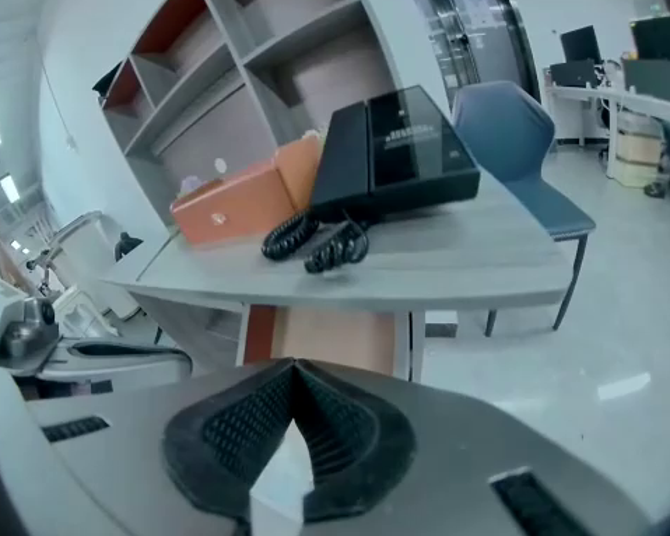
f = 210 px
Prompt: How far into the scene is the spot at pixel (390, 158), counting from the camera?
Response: I'd say 14.6 centimetres.

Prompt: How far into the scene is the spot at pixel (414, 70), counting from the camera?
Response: I'd say 32.3 centimetres.

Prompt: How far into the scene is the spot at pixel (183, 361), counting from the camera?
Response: I'd say 12.2 centimetres.

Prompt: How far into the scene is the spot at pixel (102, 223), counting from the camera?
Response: I'd say 100.2 centimetres.

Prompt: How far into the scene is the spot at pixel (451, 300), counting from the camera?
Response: I'd say 10.0 centimetres.

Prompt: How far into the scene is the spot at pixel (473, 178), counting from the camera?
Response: I'd say 11.5 centimetres.

